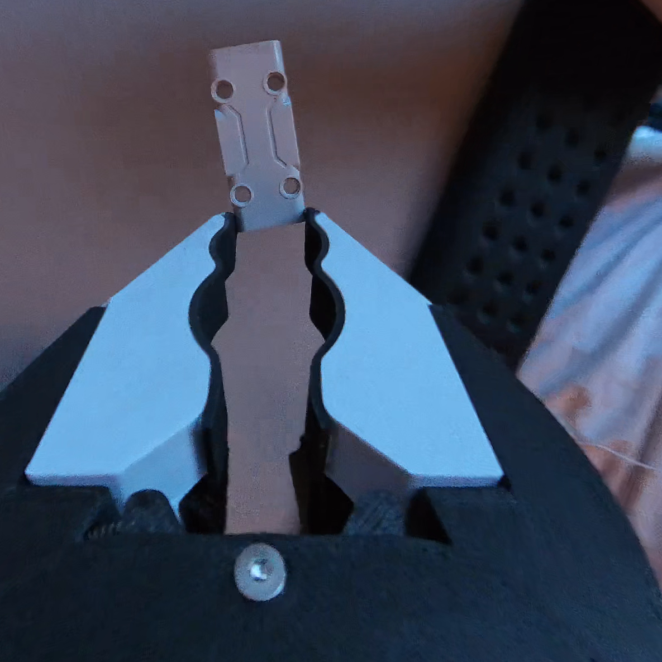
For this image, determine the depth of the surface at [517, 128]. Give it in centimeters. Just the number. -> 24.5
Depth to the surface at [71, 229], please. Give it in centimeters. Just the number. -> 20.9
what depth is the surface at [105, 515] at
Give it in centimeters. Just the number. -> 6.4
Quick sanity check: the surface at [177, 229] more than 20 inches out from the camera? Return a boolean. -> False
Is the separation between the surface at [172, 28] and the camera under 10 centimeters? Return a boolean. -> False
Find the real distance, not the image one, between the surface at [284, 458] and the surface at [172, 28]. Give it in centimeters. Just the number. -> 26.6
